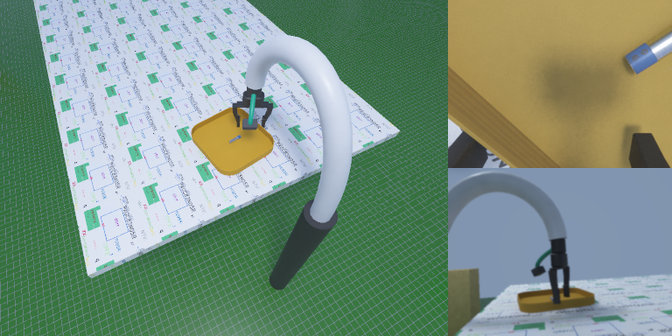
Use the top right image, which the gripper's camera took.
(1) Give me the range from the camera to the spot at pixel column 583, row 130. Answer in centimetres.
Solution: 11.1 cm.
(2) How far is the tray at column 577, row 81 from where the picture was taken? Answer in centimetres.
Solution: 9.7 cm.
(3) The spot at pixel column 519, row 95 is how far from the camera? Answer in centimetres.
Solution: 10.4 cm.
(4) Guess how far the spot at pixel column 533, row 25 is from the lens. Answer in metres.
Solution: 0.087 m.
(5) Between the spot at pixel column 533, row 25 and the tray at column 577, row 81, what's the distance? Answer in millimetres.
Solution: 34 mm.
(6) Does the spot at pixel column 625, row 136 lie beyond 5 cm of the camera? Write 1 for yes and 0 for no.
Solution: 1
